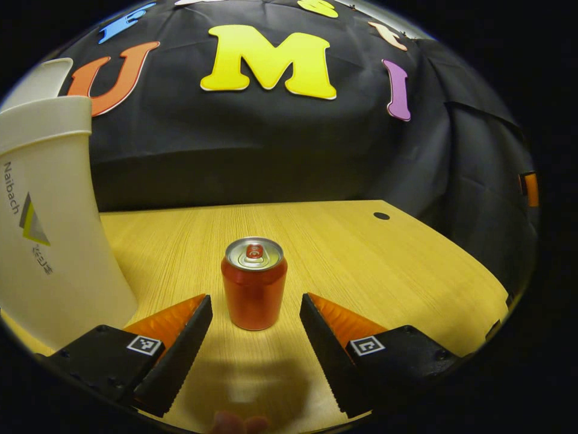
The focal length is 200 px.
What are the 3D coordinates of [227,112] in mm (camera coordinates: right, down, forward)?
(-129, -272, 361)

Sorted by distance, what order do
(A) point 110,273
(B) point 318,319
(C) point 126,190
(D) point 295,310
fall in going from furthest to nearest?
(C) point 126,190 → (D) point 295,310 → (A) point 110,273 → (B) point 318,319

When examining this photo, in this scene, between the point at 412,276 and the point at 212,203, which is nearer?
the point at 412,276

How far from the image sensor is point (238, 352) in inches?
5.58

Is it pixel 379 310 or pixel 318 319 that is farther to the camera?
pixel 379 310

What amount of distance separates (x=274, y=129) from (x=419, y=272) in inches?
18.31

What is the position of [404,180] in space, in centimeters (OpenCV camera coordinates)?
(46.2, -16.2, 64.9)

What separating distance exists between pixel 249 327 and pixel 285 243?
19.8 centimetres

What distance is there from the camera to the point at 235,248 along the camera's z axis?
0.531 feet

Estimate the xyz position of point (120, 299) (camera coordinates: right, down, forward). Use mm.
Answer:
(-187, 107, 134)

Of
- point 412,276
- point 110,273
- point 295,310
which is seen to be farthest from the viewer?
point 412,276

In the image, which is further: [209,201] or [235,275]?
[209,201]

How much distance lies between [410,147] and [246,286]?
76.7 centimetres

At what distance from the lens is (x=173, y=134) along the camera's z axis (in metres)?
0.340

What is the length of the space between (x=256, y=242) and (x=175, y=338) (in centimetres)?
11.6

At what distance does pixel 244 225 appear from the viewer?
39.8cm

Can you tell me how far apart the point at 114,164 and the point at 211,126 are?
0.267 meters

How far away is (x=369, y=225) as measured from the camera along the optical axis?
1.486 ft

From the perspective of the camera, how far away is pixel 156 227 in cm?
35.2

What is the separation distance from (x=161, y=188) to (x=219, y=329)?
0.405 metres

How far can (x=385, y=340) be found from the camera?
0.067 metres

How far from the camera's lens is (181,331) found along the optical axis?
0.076 meters

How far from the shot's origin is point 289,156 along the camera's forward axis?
0.465 metres
